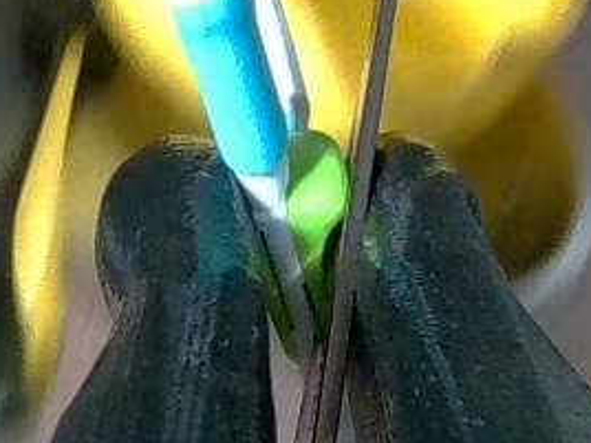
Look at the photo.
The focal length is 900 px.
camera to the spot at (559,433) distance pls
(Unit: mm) 64mm
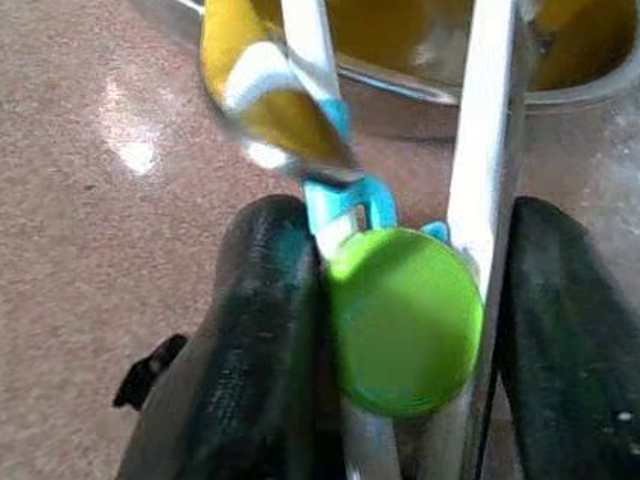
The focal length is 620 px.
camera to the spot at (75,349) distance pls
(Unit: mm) 102mm
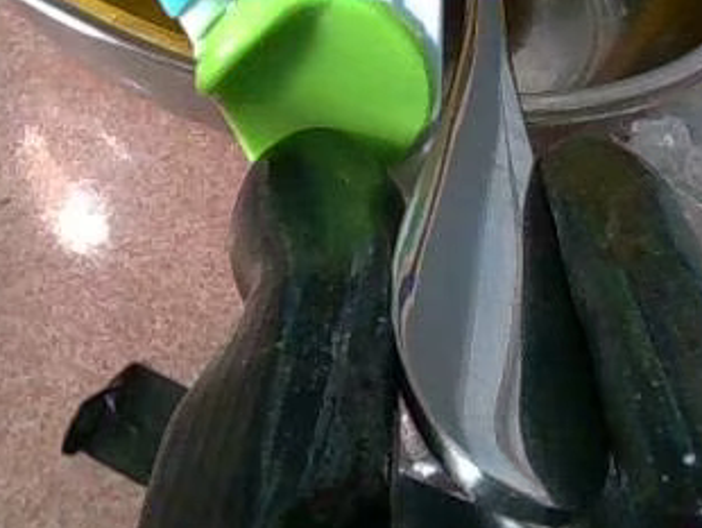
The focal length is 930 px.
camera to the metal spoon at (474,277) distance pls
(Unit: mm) 77mm
